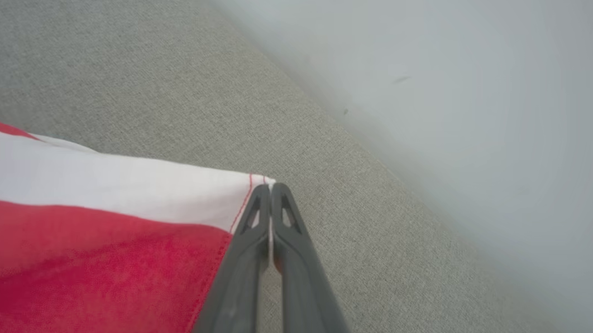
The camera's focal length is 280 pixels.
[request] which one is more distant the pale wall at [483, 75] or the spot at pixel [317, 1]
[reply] the spot at pixel [317, 1]
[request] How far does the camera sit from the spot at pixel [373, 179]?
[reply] 24.4 centimeters
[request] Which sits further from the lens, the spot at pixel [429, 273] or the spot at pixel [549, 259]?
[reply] the spot at pixel [549, 259]
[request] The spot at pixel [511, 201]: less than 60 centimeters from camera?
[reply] yep
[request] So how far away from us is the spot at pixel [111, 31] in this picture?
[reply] 22.7 centimeters
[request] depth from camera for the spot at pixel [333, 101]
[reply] 39.8 centimeters
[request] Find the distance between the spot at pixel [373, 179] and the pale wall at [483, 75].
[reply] 15.8 centimeters
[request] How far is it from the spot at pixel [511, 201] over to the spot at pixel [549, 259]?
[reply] 9.0 centimeters
